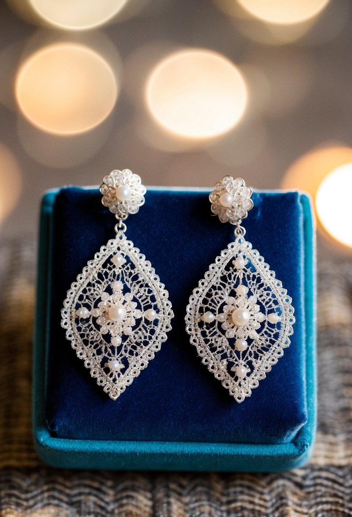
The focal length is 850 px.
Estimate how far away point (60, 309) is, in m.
0.244
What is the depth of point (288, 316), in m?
0.239
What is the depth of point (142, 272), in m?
0.242
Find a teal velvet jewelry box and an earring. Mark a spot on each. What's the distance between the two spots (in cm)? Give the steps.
Teal velvet jewelry box: pixel (175, 373), depth ≈ 24.1 cm
Earring: pixel (117, 299), depth ≈ 23.8 cm
Offset across the image ≈ 2.7 cm
Depth offset = 24.1 - 23.8 = 0.3 cm
Straight-line distance = √(offset across the image² + depth offset²) = √(2.7² + 0.3²) = 2.7 cm
